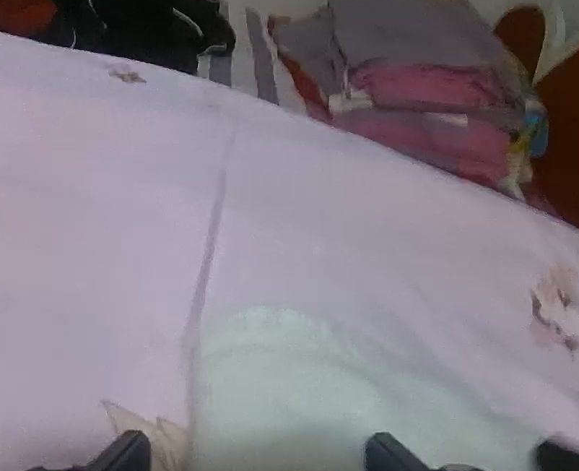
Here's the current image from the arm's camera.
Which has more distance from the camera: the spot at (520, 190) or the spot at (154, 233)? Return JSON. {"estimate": "spot at (520, 190)"}
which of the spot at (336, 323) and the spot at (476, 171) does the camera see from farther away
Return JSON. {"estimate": "spot at (476, 171)"}
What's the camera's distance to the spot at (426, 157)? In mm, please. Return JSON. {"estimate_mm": 1133}
